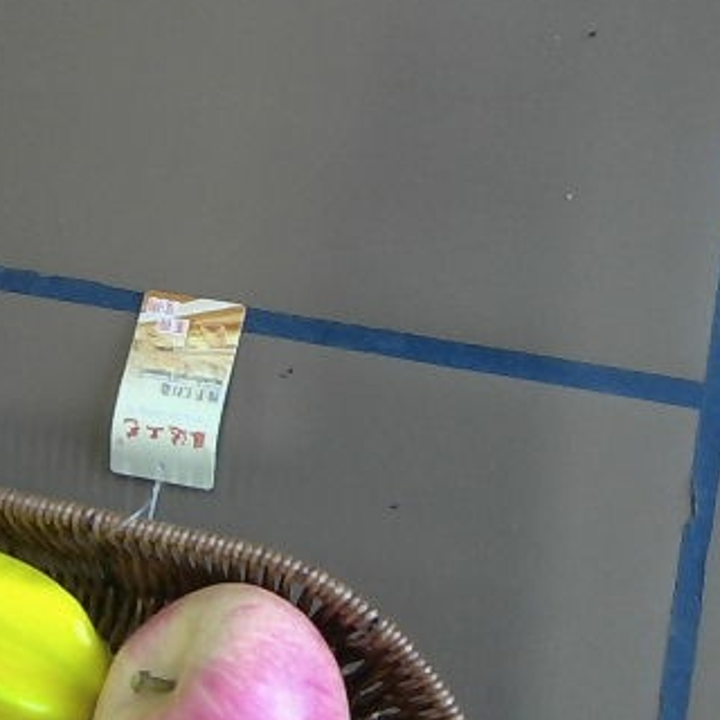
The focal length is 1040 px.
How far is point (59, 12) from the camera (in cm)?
43.8
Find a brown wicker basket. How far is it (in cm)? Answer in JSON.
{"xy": [120, 565], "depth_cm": 37.7}
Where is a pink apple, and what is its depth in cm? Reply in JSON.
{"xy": [230, 673], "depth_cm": 31.1}
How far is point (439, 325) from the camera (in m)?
0.40
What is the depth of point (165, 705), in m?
0.31
